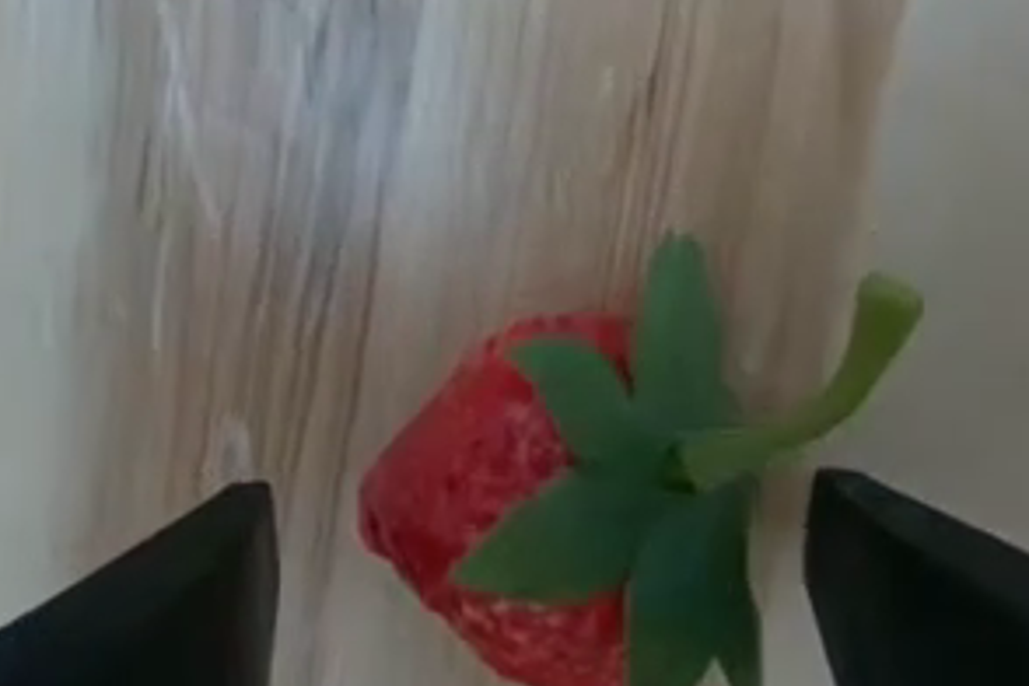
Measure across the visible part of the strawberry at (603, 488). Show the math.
Actual size ≈ 4.3 cm
Edge pixels: (525, 683), (698, 254)
Size in the image = sqrt((698 - 525)^2 + (683 - 254)^2) = 463 px
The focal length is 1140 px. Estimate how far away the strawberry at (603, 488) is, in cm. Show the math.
Depth = focal length * actual size / size in the image = 1140 * 4.3 / 463 = 10.6 cm
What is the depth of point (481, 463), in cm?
10.2
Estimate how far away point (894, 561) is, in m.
0.088
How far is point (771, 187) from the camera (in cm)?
10.9
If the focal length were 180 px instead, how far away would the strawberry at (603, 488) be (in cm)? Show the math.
Depth = focal length * actual size / size in the image = 180 * 4.3 / 463 = 1.7 cm
